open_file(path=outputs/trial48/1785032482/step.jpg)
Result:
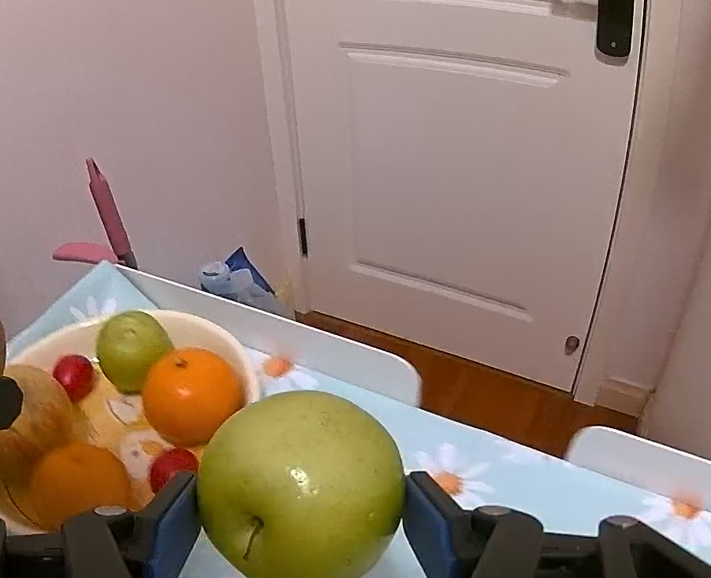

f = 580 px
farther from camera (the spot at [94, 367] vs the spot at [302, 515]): the spot at [94, 367]
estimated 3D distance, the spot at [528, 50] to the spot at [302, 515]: 111 cm
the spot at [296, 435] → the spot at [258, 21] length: 132 cm
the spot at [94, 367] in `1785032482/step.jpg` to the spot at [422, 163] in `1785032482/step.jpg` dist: 100 cm
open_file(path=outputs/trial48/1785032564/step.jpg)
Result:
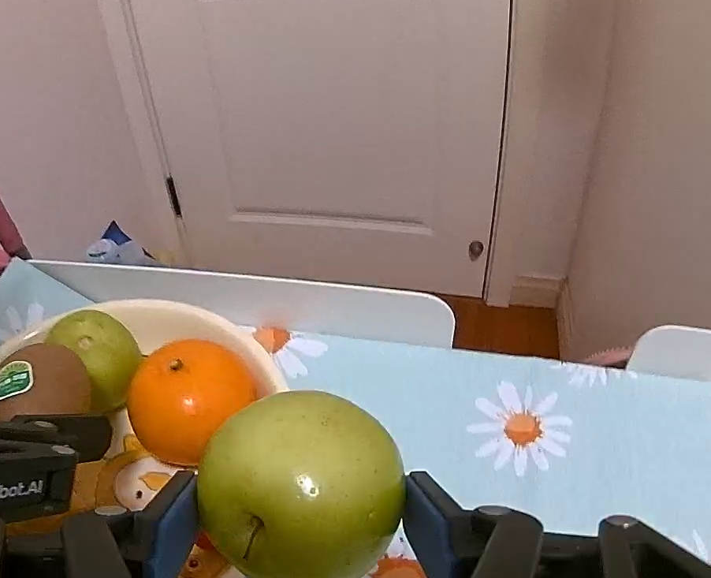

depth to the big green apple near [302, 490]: 12 cm
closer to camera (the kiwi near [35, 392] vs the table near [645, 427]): the kiwi
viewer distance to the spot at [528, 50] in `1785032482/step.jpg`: 103 cm
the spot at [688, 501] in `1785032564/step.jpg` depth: 25 cm
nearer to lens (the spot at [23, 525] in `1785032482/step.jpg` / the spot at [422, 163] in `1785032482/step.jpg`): the spot at [23, 525] in `1785032482/step.jpg`
